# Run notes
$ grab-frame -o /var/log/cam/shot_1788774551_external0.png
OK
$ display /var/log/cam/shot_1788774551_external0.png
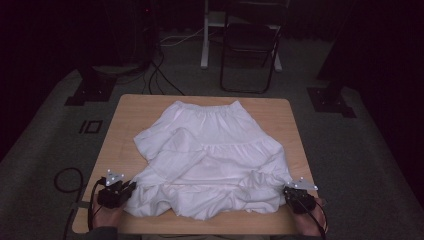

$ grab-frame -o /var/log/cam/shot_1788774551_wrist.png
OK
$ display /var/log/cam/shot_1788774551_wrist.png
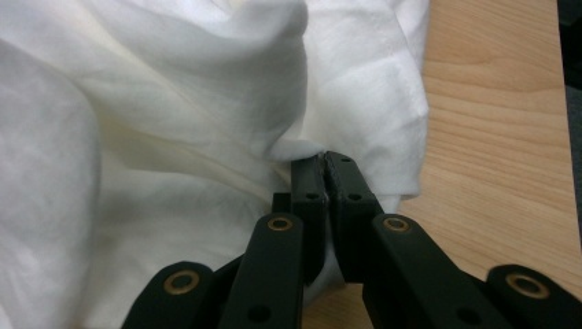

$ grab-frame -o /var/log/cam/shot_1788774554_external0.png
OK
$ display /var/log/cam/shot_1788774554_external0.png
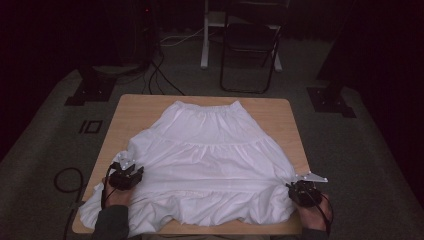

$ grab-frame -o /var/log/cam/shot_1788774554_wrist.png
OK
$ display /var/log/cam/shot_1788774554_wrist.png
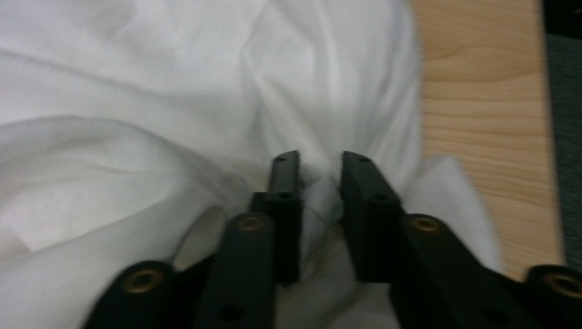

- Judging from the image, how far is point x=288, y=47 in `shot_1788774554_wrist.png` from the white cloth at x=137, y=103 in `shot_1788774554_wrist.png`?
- 7.4 cm
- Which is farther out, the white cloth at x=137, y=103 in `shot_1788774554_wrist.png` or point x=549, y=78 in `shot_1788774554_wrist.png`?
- Point x=549, y=78 in `shot_1788774554_wrist.png`
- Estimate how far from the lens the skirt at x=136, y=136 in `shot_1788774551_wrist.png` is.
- 10.5 cm
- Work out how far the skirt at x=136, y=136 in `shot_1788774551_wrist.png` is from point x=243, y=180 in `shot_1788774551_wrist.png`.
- 4.1 cm
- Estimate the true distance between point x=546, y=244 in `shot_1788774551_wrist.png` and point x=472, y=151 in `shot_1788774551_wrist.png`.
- 4.9 cm
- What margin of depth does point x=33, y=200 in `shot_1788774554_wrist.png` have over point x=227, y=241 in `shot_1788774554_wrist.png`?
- 3.6 cm
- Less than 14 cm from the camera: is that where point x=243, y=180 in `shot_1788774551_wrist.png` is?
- Yes
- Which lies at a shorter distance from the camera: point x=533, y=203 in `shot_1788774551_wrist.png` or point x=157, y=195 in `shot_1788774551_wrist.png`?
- Point x=157, y=195 in `shot_1788774551_wrist.png`
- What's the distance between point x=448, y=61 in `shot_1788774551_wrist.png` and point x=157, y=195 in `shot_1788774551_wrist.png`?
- 16.0 cm
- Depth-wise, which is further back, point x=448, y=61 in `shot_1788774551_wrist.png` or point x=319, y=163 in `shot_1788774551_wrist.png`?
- Point x=448, y=61 in `shot_1788774551_wrist.png`
